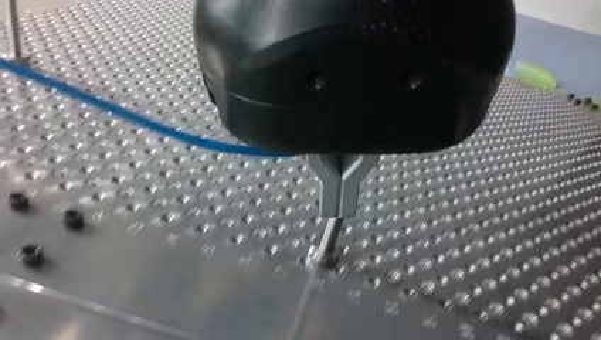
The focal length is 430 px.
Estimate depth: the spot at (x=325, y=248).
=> 23.9 centimeters
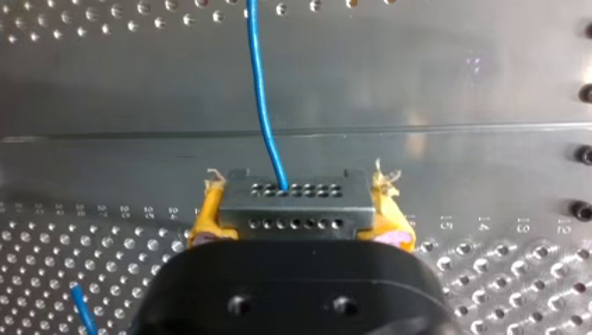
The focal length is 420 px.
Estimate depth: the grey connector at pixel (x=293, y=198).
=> 11.9 centimeters
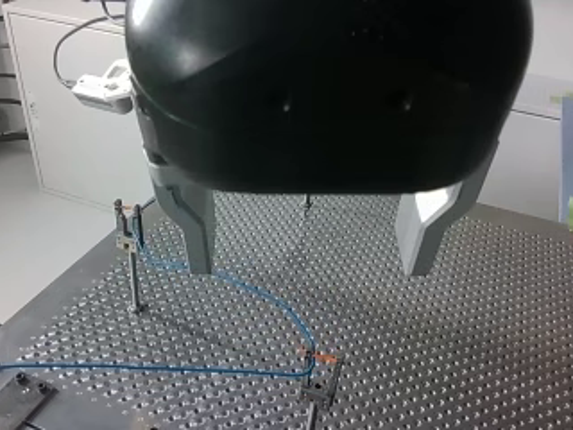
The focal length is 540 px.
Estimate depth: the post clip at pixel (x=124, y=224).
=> 64.5 centimeters
